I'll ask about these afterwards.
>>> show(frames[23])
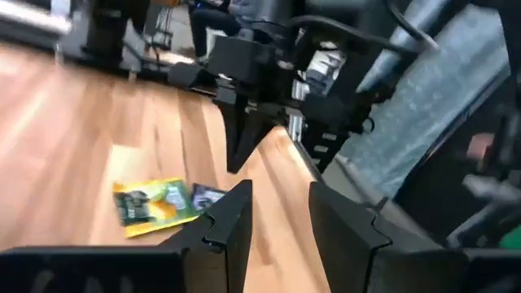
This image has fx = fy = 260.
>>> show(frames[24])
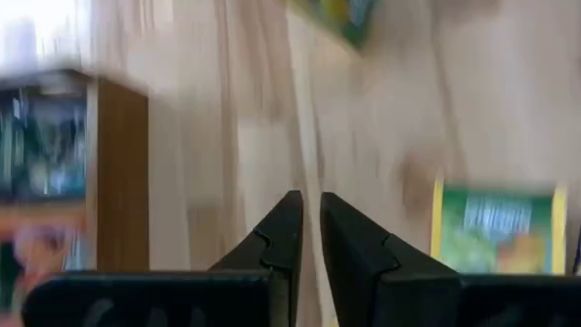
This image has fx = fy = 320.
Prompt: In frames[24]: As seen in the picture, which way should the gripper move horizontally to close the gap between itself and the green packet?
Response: Right

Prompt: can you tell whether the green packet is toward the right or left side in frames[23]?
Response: Left

